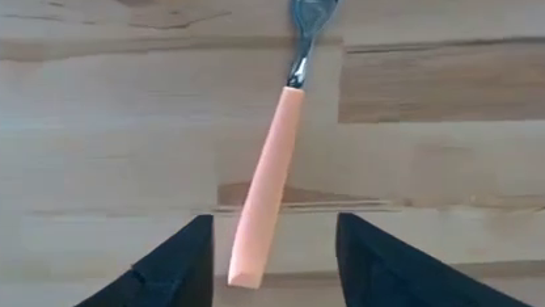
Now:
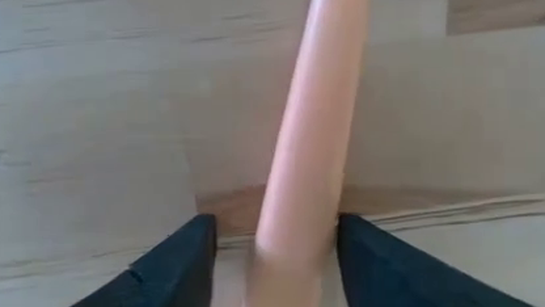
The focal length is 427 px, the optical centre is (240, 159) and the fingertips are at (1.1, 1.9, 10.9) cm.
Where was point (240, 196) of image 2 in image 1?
[239, 185]
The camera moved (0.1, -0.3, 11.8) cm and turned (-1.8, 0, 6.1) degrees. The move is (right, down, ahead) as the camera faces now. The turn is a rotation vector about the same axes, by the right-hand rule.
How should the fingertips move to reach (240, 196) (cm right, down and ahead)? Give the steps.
Match in image 1: (239, 185)
Lens distortion: small, but the parallax is too slight for a reliable depth
Depth by eye ~ 9.8 cm
Right of the camera = (x - centre x) * depth / focal length = (240 - 240) * 9.8 / 427 = 0.0 cm
Down from the camera = (y - centre y) * depth / focal length = (196 - 159) * 9.8 / 427 = 0.8 cm
From the fingertips = (right, down, depth) - fingertips = (0.0, 0.8, 9.8) - (1.1, 1.9, 10.9) = (-1.1, -1.1, -1.1) cm
Between the fingers? maybe
